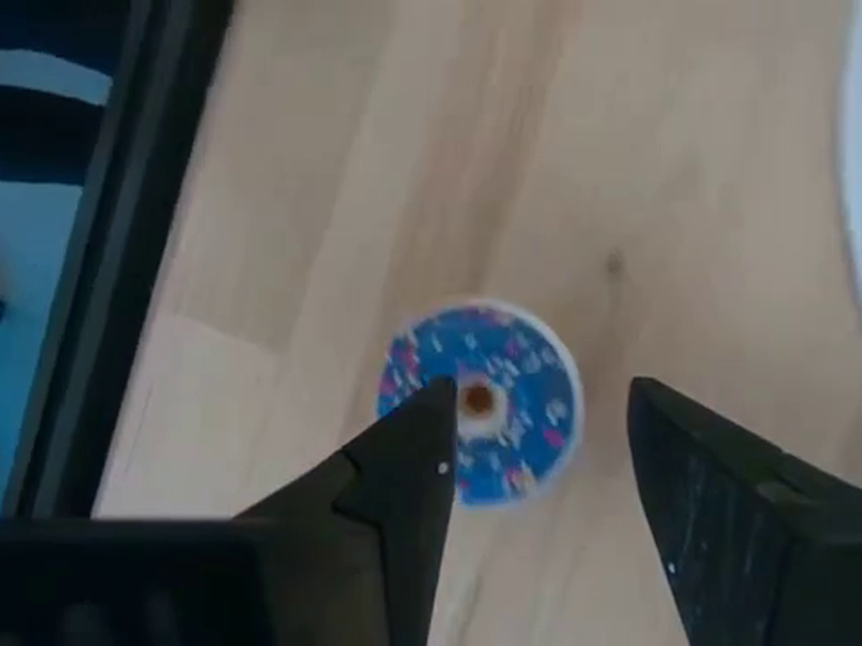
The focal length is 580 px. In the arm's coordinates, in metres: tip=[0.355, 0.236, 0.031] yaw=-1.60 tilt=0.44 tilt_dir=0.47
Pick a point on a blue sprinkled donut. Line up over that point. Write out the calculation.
Blue sprinkled donut: pixel (482, 399)
Spot straight below the gripper: (545, 421)
Offset right in the image ~ -0.011 m
Offset up in the image ~ 0.004 m
Image right, in the arm's axes = (cos(yaw), sin(yaw)) = (cos(-1.60), sin(-1.60)) = (-0.029, -1.000)
Image up, in the arm's axes = (-sin(yaw), cos(yaw)) = (1.000, -0.029)
Move = offset right * image right + offset up * image up = -0.011 * (-0.029, -1.000) + 0.004 * (1.000, -0.029) = (0.004, 0.011) m
Target = tip + move = (0.355, 0.236) + (0.004, 0.011) = (0.359, 0.247) m
Length of the move = sqrt(0.004**2 + 0.011**2) = 0.012 m
Lined up to begin with (within 0.02 m)? 0.012 < 0.02, so yes
